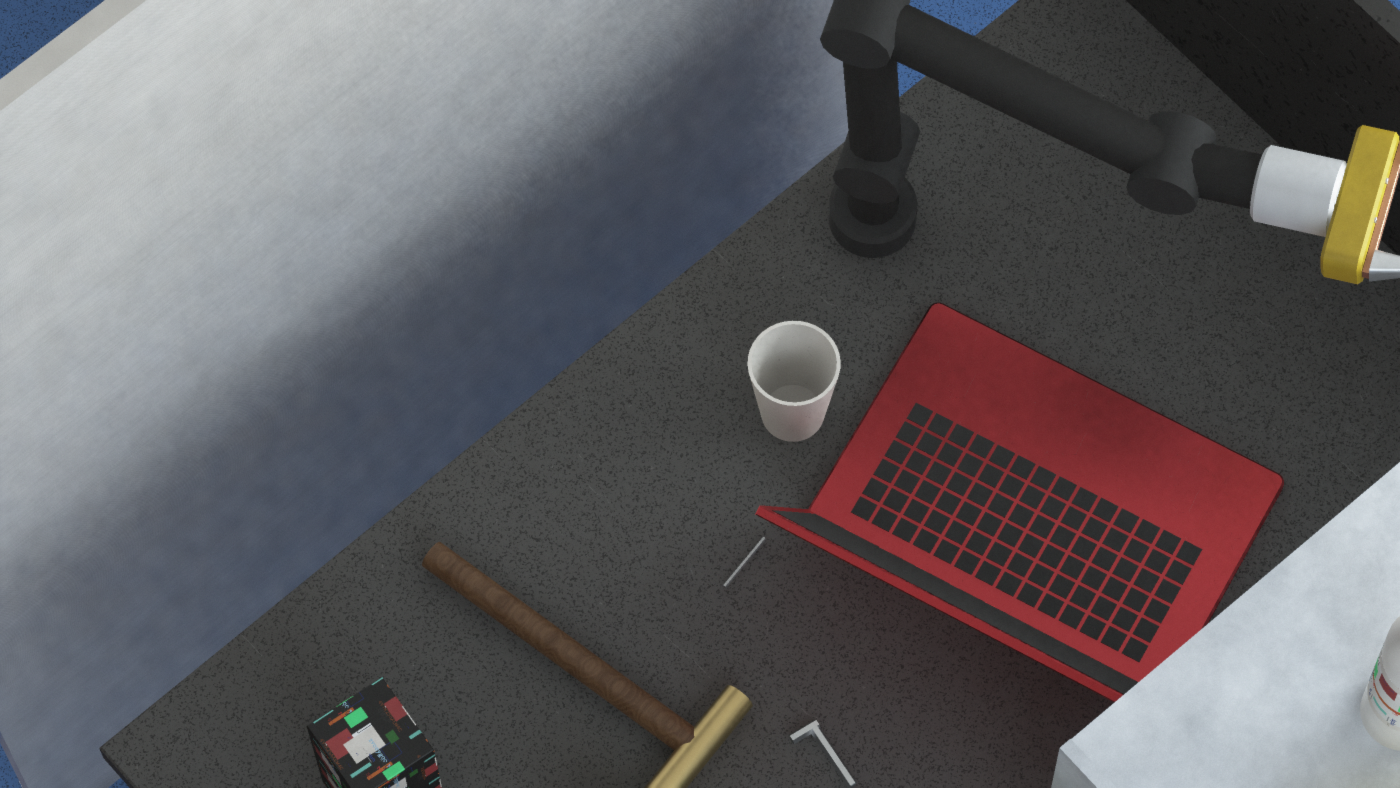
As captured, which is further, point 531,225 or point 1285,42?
point 531,225

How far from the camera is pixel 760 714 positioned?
3405mm

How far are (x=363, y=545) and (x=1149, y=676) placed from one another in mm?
705

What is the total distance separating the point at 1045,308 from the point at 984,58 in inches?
13.70

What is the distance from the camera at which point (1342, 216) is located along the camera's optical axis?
3.251m

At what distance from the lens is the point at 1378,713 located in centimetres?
304.4

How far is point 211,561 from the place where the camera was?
12.912ft

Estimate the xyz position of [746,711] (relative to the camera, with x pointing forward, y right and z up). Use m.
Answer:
(3.389, 0.037, -0.252)

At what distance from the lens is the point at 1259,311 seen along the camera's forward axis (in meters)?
3.540

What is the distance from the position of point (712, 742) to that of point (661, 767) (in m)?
0.045

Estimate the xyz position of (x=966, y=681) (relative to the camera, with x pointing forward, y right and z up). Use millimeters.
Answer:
(3414, 213, -230)

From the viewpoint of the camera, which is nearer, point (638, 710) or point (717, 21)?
point (638, 710)

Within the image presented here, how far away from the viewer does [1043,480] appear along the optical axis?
3.468 metres

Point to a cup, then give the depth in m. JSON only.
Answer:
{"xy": [793, 378], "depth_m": 3.504}

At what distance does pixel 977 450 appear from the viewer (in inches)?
136.98

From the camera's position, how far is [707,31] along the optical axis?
12.650 ft

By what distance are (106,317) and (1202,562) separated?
35.48 inches
